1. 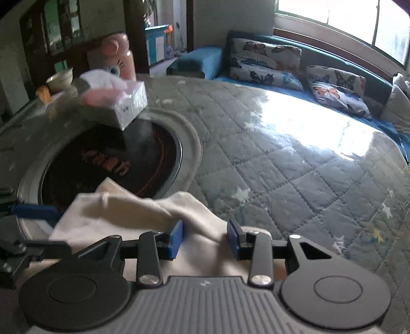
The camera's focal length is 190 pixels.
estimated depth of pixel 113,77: 10.6 inches
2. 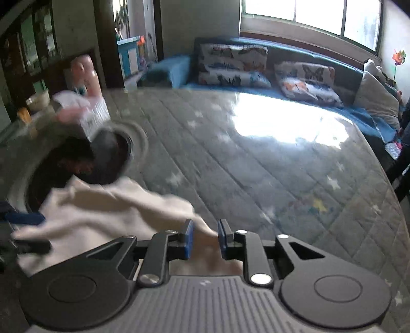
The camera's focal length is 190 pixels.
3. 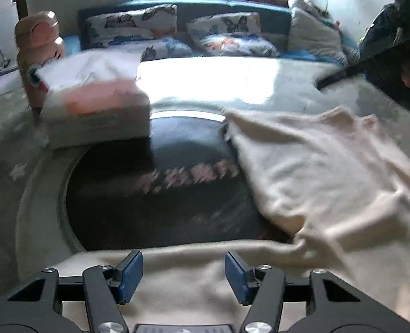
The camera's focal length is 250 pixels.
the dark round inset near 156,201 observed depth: 8.7 inches
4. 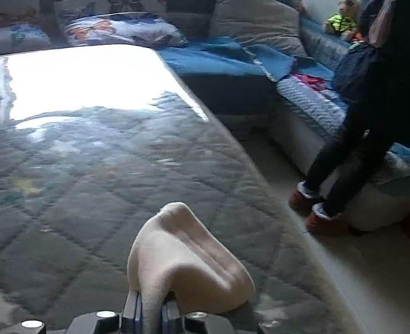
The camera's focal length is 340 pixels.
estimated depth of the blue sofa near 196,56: 60.9 inches
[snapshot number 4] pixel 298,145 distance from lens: 58.1 inches
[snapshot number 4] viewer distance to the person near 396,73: 37.1 inches
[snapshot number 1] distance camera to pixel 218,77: 51.6 inches
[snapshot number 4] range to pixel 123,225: 8.5 inches
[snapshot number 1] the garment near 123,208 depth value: 6.7 inches
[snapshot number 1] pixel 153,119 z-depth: 12.7 inches
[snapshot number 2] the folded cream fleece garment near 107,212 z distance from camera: 7.5 inches
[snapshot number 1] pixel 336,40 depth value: 55.0 inches
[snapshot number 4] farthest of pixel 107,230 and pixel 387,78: pixel 387,78
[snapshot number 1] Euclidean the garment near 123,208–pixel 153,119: 8.0 inches
